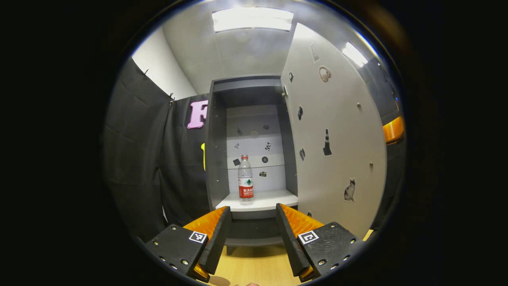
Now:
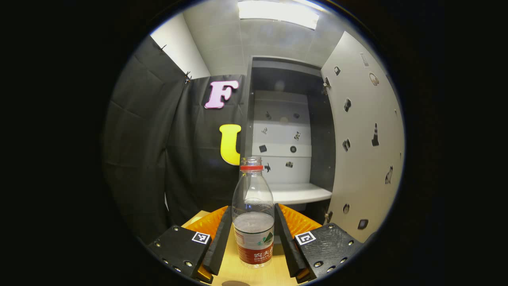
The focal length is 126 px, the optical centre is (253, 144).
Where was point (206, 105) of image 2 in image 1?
[188, 126]
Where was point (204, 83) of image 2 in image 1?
[185, 104]
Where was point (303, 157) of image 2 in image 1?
[276, 165]
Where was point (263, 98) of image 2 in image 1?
[233, 115]
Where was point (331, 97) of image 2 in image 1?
[288, 106]
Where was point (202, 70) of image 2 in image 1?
[185, 89]
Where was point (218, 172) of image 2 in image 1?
[203, 186]
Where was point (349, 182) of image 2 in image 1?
[307, 189]
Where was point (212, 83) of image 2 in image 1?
[192, 104]
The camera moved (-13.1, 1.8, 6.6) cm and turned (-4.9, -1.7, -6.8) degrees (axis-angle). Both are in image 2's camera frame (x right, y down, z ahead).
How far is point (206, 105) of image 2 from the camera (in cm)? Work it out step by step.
Match in image 1: (188, 126)
Lens distortion: too large to triangulate
Depth by eye ≈ 95.0 cm
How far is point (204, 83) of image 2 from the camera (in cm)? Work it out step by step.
Match in image 1: (185, 104)
Lens distortion: too large to triangulate
Depth by eye ≈ 104.2 cm
